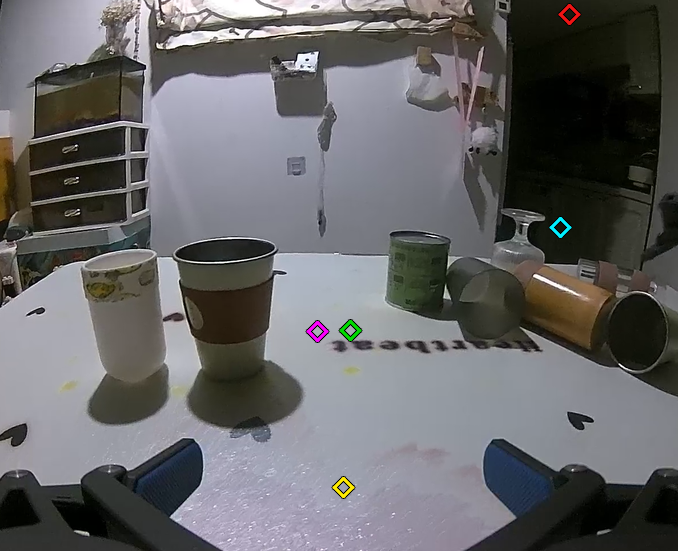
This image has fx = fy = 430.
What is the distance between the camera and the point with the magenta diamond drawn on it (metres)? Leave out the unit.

0.423

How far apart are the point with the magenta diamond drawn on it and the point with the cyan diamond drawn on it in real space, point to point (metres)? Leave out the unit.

2.613

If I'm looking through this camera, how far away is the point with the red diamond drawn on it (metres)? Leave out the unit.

1.956

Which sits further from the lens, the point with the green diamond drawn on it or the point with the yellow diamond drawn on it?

point with the green diamond drawn on it

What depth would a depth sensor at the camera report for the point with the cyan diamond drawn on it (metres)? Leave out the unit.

2.539

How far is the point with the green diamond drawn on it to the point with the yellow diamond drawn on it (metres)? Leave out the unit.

0.220

